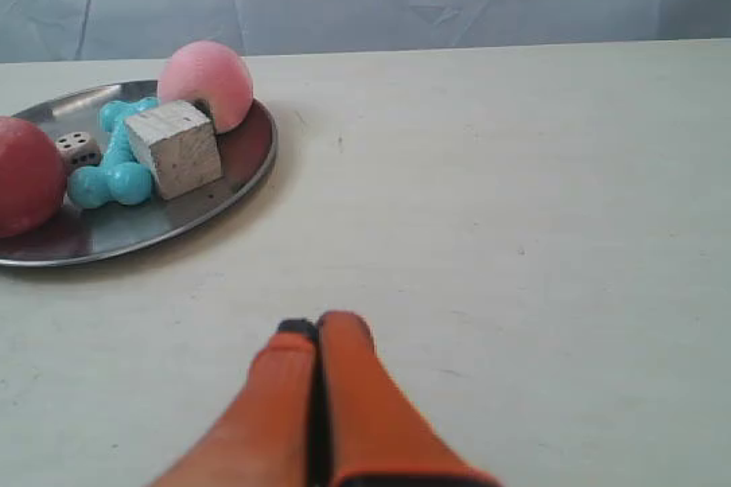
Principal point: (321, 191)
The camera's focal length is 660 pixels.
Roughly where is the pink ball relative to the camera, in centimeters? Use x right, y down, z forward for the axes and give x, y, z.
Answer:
-9.2, -8.4, 52.5
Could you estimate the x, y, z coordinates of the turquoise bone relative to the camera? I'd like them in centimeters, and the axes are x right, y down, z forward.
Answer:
-15.1, -0.7, 47.7
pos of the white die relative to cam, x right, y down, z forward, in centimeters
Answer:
-18.8, -3.4, 51.6
